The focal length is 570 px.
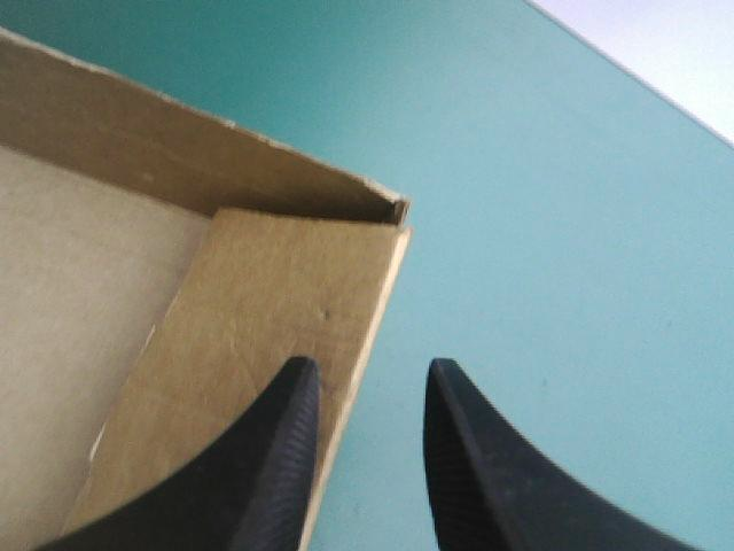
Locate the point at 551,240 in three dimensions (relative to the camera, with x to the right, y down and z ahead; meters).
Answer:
(0.107, -0.005, 0.330)

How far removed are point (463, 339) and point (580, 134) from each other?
0.150m

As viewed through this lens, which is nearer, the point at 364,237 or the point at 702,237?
the point at 364,237

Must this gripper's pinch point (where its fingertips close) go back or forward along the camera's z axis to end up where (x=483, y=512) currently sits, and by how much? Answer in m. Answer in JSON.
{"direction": "back", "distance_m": 0.051}

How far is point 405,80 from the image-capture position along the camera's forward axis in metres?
0.338

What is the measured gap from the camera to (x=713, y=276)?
0.344m

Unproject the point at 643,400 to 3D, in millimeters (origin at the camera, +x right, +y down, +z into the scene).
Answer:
(154, 84, 317)

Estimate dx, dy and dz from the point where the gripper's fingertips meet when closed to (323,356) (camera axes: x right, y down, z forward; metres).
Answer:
(-0.013, -0.003, 0.033)

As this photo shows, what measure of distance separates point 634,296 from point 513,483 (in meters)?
0.291

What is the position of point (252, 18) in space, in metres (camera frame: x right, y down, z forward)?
(-0.065, -0.133, 0.329)

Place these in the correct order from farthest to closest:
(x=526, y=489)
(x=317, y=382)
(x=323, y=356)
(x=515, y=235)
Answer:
(x=515, y=235)
(x=323, y=356)
(x=317, y=382)
(x=526, y=489)

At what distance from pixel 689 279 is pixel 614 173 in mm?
76

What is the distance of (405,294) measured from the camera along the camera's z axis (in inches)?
12.05

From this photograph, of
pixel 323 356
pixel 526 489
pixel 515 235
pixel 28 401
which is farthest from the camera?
pixel 515 235

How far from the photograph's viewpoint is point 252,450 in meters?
0.082

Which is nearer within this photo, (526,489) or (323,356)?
(526,489)

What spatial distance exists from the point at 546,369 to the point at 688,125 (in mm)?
190

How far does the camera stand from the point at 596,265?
331mm

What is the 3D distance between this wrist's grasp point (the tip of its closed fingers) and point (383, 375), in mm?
175

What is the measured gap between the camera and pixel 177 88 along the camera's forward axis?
1.015 feet

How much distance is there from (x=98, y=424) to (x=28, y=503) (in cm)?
4.0

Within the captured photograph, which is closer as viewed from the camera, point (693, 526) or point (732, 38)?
point (693, 526)

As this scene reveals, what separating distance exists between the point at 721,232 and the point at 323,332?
0.302 metres

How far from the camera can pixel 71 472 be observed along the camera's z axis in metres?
0.243

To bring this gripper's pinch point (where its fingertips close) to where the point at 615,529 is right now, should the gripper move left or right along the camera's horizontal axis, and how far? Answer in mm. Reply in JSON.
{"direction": "right", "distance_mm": 26}

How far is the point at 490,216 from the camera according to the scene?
32.6 centimetres

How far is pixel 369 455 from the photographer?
283 millimetres
